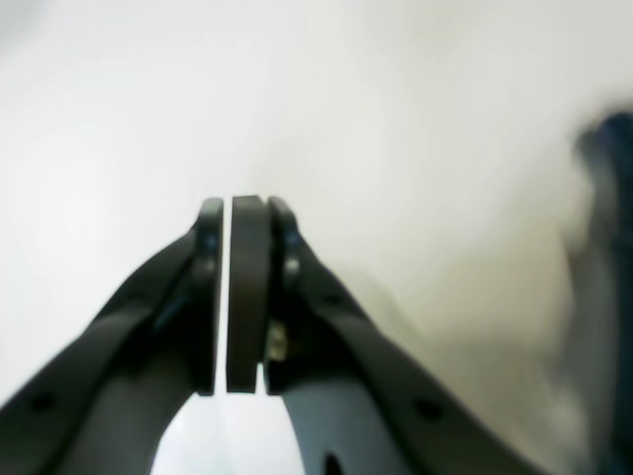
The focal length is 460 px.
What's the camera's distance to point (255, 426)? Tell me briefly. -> 16.6 cm, roughly.
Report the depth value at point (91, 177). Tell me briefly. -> Around 16.4 cm.
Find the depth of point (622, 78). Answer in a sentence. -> I'd estimate 19.7 cm.
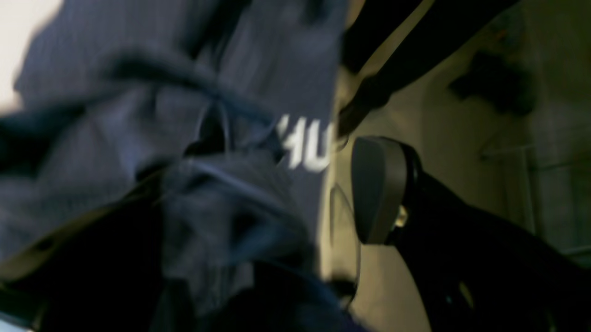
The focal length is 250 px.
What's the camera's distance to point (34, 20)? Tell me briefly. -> 16.2 cm, roughly.
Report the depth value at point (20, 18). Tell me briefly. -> Around 16.0 cm.
